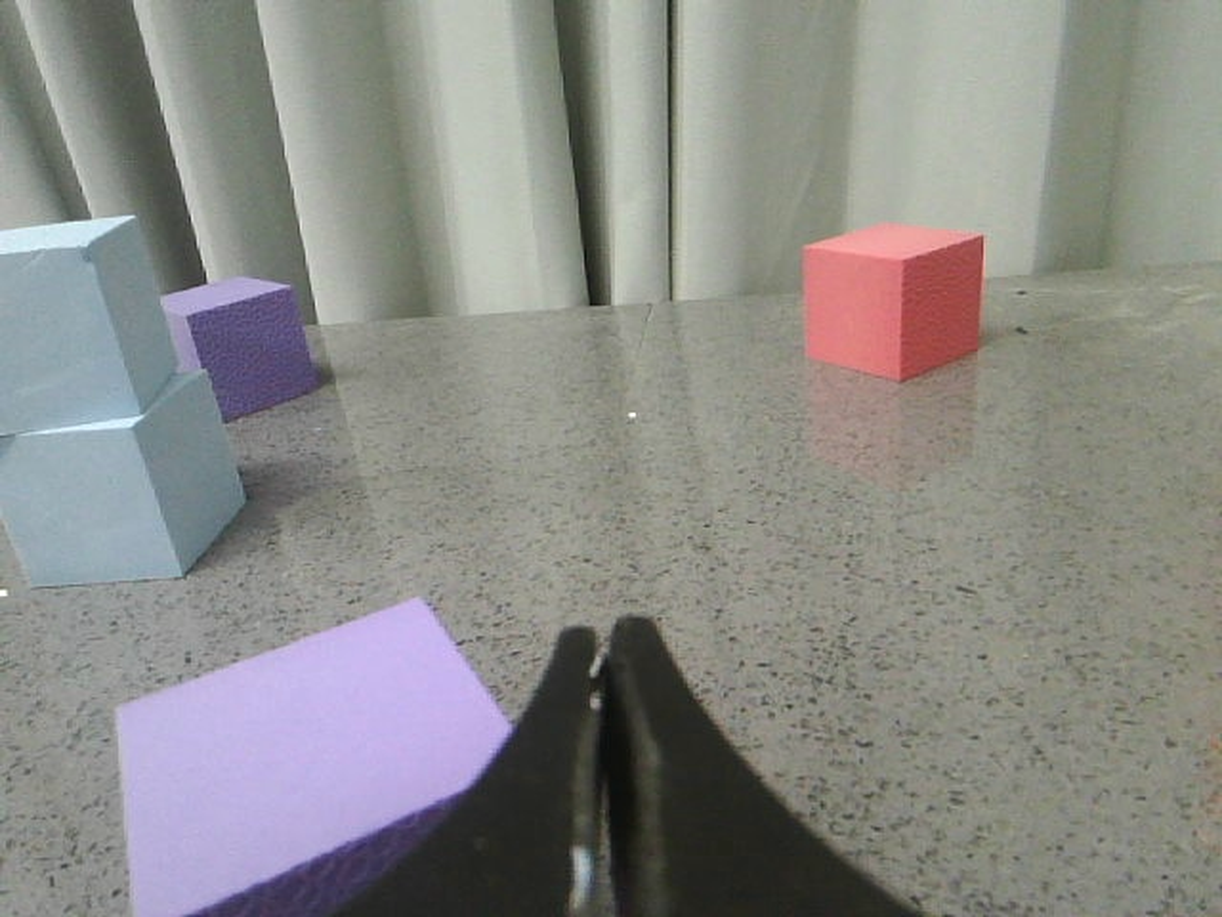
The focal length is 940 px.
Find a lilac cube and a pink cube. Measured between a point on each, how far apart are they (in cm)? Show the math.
Lilac cube: at (235, 329), depth ~ 49.2 cm
Pink cube: at (892, 291), depth ~ 43.8 cm
Difference across the image ~ 32.6 cm
Depth difference = 49.2 - 43.8 = 5.4 cm
Total distance = sqrt(difference across the image**2 + depth difference**2) = sqrt(32.6**2 + 5.4**2) = 33.0 cm
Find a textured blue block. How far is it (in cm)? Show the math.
Location: (107, 501)
Edges: (95, 423), (152, 578)
Span in pixels = sqrt((152 - 95)**2 + (578 - 423)**2) = 165 px
Actual span ~ 6.1 cm
Depth = focal length * actual span / span in pixels = 940 * 6.1 / 165 = 34.8 cm
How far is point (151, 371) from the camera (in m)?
0.346
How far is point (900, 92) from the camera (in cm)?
58.5
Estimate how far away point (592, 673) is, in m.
0.099
